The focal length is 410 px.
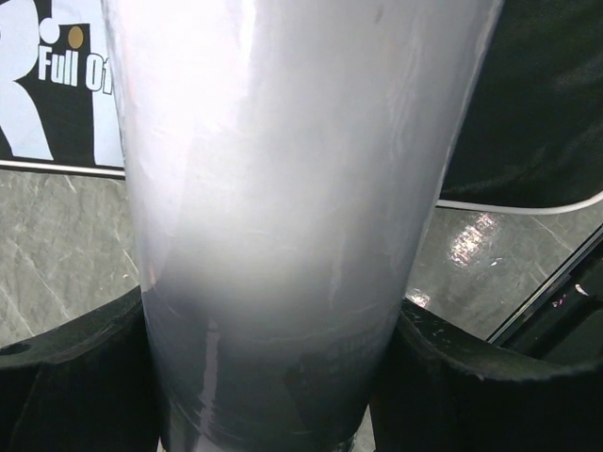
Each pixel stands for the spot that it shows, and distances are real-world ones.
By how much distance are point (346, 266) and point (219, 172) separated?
26 millimetres

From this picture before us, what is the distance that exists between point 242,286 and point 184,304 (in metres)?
0.01

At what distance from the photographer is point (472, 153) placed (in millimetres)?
191

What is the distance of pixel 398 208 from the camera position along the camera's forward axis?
2.66 inches

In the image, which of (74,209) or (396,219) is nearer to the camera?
(396,219)

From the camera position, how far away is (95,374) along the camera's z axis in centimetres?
7.4

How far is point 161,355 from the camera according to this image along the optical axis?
0.09m

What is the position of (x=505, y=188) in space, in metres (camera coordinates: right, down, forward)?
(0.094, -0.017, 0.190)

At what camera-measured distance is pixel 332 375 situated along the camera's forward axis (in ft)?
0.27

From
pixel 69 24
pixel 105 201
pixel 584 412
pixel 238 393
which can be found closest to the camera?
pixel 584 412

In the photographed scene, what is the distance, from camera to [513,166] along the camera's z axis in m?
0.19

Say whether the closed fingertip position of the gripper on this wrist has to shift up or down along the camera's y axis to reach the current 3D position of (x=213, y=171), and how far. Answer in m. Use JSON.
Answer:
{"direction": "up", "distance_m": 0.026}

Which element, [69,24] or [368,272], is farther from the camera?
[69,24]

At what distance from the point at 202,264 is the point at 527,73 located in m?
0.17

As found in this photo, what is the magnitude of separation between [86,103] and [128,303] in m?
0.17

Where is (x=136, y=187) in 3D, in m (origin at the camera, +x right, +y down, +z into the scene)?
(-0.029, -0.007, 0.070)

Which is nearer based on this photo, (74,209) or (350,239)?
(350,239)

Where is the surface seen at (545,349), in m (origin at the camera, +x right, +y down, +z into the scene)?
(0.128, 0.065, 0.216)

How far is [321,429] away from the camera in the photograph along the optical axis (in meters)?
0.09

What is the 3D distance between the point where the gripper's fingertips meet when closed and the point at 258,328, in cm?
7.7

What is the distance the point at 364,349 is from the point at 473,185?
136 mm

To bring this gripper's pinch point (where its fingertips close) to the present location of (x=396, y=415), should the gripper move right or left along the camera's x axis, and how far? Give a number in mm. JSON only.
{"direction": "right", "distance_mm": 32}

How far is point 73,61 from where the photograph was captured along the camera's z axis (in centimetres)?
22.4

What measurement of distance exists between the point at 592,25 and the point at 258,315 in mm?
185

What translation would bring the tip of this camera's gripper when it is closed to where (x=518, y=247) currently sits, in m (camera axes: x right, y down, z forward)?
(0.122, -0.008, 0.063)

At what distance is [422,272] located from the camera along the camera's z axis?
22.4cm

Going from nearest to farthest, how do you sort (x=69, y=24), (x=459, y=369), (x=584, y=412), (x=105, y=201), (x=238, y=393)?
(x=584, y=412) < (x=459, y=369) < (x=238, y=393) < (x=69, y=24) < (x=105, y=201)
